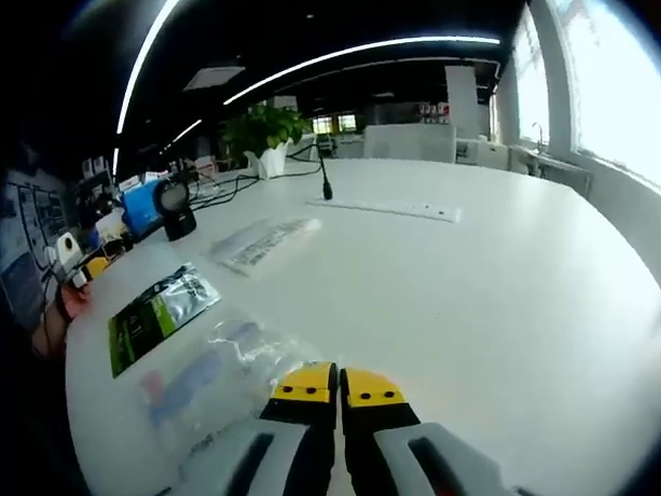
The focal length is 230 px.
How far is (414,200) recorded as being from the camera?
1.319 feet

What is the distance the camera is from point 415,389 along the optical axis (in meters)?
0.11

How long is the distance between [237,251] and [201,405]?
0.747 feet

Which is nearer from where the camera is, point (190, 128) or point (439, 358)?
point (439, 358)

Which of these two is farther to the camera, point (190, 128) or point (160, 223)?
point (190, 128)

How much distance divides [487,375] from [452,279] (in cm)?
10.7

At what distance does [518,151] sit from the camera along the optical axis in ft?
4.51

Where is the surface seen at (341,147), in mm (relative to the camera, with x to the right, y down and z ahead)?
(192, -2065, 4362)

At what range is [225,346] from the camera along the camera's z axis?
16.5cm

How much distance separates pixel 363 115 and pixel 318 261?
5790 mm

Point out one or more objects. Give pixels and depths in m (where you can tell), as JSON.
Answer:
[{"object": "long clear packet", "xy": [265, 243]}, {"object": "white power strip", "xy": [389, 208], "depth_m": 0.377}, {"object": "table", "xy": [508, 302], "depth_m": 0.154}, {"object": "potted plant", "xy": [265, 129], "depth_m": 0.745}, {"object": "stand", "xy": [179, 210], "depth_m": 0.419}]

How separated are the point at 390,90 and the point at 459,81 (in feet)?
5.64

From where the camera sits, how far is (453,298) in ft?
0.58

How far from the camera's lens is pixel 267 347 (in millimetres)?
161

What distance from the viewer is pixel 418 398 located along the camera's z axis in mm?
108

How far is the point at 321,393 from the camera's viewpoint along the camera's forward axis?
0.244 feet

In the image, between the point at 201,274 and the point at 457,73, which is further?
the point at 457,73

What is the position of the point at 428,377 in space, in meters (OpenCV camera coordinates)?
(0.061, 0.083, 0.119)
